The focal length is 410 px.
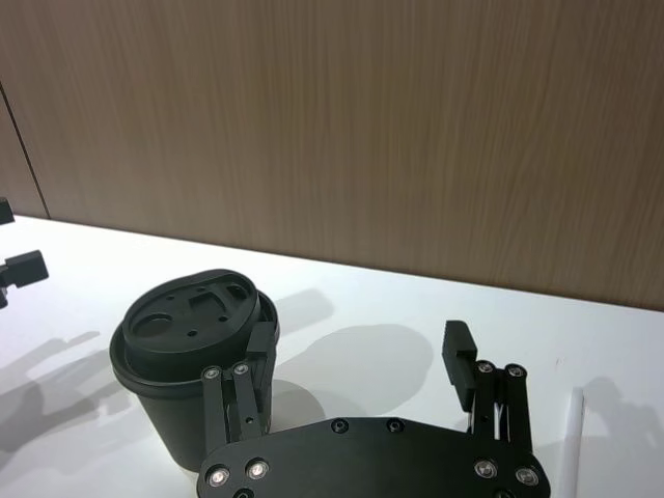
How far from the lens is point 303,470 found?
0.104 meters

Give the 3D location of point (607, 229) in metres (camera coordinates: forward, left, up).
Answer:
(0.365, -0.247, 0.017)

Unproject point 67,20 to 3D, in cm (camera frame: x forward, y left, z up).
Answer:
(44.4, 29.2, 25.2)

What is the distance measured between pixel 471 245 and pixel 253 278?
0.766 ft

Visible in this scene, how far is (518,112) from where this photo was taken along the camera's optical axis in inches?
13.58

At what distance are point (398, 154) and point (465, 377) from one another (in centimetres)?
28.4

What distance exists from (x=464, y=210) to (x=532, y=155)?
0.078 meters

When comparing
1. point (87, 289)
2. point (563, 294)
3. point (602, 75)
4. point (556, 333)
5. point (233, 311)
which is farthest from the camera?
point (87, 289)

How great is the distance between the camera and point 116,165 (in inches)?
20.33

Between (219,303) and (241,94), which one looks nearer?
(219,303)

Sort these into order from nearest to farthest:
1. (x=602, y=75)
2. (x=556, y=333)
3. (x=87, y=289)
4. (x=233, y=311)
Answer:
(x=233, y=311), (x=602, y=75), (x=556, y=333), (x=87, y=289)

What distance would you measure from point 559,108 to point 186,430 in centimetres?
35.9

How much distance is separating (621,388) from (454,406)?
128 mm

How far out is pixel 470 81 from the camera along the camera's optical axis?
34.6 centimetres

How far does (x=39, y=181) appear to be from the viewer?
0.577m

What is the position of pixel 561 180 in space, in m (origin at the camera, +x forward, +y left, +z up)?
(0.359, -0.202, 0.061)

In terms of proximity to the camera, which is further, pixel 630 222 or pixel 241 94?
pixel 241 94

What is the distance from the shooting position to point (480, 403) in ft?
0.455

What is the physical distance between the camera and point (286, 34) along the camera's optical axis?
1.235 feet

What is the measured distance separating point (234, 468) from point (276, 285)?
33.2 centimetres

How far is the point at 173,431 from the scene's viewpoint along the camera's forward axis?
0.215 m

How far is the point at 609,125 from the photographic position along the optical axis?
32.8 cm

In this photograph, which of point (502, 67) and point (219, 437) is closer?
point (219, 437)
